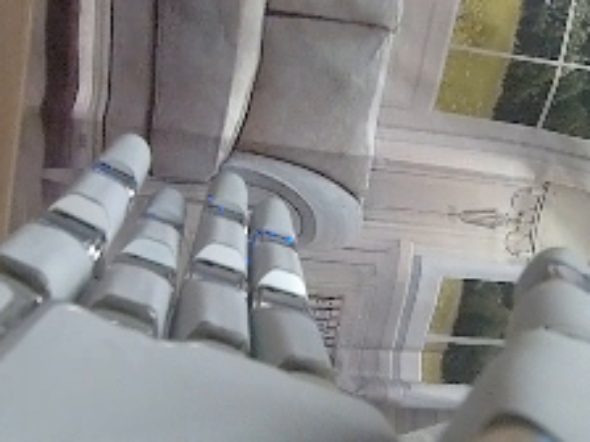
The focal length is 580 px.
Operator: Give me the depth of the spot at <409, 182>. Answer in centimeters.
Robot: 72.1 centimeters
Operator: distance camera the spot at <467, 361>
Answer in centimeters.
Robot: 77.4 centimeters
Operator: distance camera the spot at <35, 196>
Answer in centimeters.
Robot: 69.2 centimeters
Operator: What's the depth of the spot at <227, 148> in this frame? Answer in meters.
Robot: 0.690 meters
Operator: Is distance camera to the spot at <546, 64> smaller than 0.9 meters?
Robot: yes
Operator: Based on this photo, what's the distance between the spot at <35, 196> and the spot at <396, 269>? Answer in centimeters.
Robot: 43.8 centimeters
